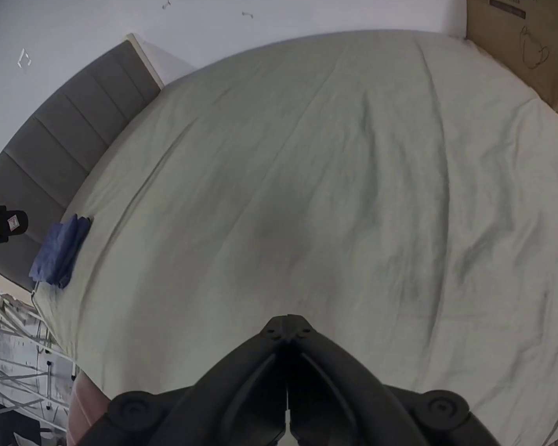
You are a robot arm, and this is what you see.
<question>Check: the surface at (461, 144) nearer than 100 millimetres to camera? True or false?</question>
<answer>false</answer>
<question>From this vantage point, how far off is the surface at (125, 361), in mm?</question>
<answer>About 204 millimetres.</answer>
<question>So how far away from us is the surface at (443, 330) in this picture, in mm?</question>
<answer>138 millimetres.</answer>
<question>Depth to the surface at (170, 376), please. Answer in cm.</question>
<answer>It's about 18.3 centimetres away.</answer>
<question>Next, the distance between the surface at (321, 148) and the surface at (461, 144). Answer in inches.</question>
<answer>They're about 7.9 inches apart.</answer>
